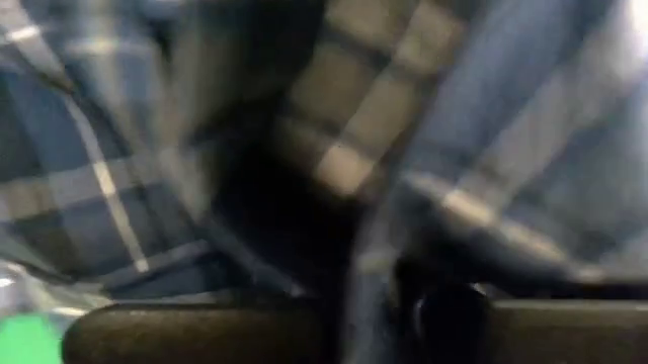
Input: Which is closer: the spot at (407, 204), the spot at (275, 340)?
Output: Pretty sure it's the spot at (275, 340).
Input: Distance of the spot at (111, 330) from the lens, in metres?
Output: Roughly 0.033 meters.
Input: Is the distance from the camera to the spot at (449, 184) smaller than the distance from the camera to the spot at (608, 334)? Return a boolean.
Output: false
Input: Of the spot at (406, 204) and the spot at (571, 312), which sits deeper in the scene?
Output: The spot at (406, 204) is deeper.
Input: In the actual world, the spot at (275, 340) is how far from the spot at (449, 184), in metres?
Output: ~0.060 meters
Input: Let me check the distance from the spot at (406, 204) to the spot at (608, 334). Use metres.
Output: About 0.047 meters, straight-line.
